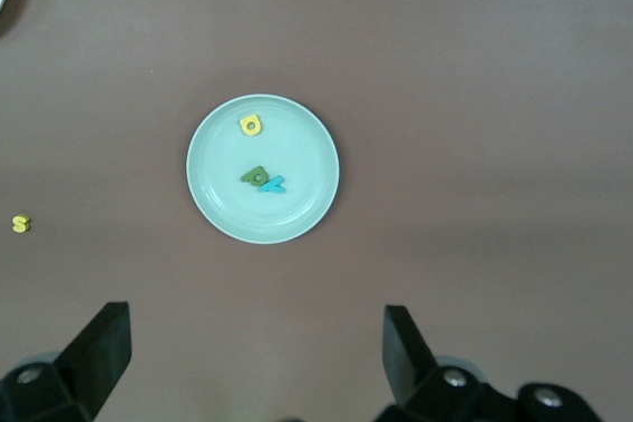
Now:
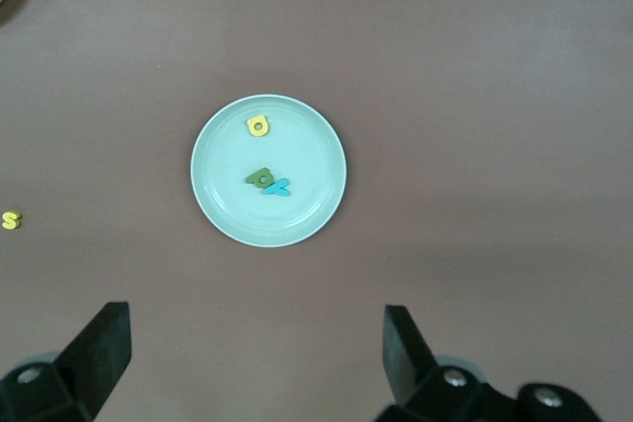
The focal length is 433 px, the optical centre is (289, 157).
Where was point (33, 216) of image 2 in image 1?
[42, 219]
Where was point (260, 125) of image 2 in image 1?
[252, 124]
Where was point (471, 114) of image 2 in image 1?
[465, 105]
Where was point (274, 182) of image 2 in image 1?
[269, 179]
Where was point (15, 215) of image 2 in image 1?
[24, 219]
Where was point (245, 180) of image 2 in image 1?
[241, 179]
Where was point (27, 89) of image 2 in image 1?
[28, 98]
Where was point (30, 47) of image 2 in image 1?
[28, 57]
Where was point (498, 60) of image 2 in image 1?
[490, 49]
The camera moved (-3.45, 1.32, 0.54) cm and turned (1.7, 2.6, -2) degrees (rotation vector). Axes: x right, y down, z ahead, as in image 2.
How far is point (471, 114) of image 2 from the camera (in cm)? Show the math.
Same point in image 1: (465, 105)
Lens distortion: small
With the camera's turn undone = (465, 105) rotated by (-1.7, -2.6, 2) degrees = (443, 124)
Disparity in x = 443 - 471 = -28 px
Pixels from centre = 443 - 289 = 154 px
Depth = (focal length * move right - pixels from centre * move ahead) / disparity = (433 * (-3.45) - 154 * 0.54) / (-28) = (-1493.85 - 83.16) / (-28) = -1577.01 / (-28) = 56.3 cm
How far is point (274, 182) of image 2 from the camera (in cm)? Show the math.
Same point in image 1: (269, 179)
Lens distortion: small
With the camera's turn undone = (269, 179) rotated by (-1.7, -2.6, 2) degrees = (248, 191)
Disparity in x = 248 - 274 = -26 px
Pixels from centre = 248 - 289 = -41 px
Depth = (focal length * move right - pixels from centre * move ahead) / disparity = (433 * (-3.45) - (-41) * 0.54) / (-26) = (-1493.85 - (-22.14)) / (-26) = -1471.71 / (-26) = 56.6 cm
